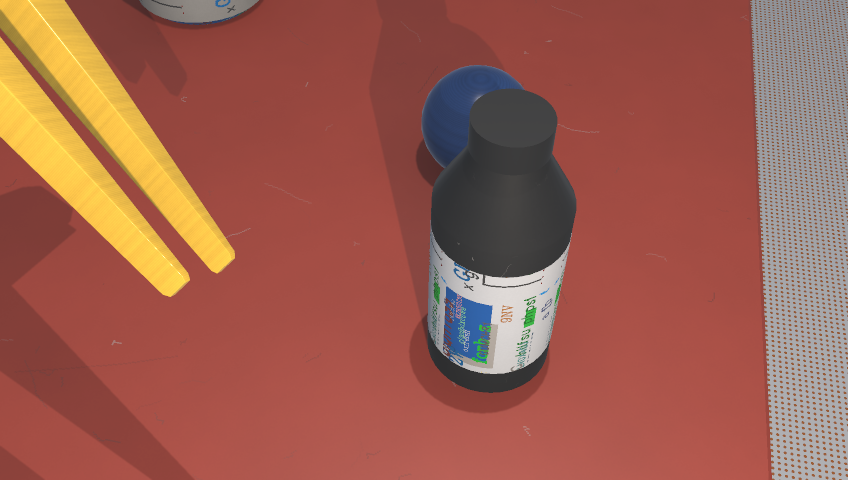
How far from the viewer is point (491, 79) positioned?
1.488 ft

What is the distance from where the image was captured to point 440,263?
359 millimetres

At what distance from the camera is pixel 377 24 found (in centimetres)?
57.3

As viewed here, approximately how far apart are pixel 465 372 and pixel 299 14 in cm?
28.2

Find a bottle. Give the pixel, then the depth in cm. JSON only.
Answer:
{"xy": [499, 245], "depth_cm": 33.4}

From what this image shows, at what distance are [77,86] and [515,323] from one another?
18.0cm

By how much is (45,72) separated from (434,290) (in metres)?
0.165

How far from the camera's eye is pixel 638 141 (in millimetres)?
509

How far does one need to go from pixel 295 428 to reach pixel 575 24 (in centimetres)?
31.5

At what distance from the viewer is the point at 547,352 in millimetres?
415

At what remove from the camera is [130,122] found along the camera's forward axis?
11.44 inches

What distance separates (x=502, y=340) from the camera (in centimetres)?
37.5

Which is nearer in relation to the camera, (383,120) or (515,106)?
(515,106)

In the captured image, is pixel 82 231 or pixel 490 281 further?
pixel 82 231

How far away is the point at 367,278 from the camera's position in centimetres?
44.4

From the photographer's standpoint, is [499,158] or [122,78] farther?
[122,78]

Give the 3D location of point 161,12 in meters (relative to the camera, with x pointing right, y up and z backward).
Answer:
(-0.156, 0.135, -0.562)

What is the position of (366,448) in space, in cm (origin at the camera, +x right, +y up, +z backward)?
(-2.4, -8.5, -38.6)
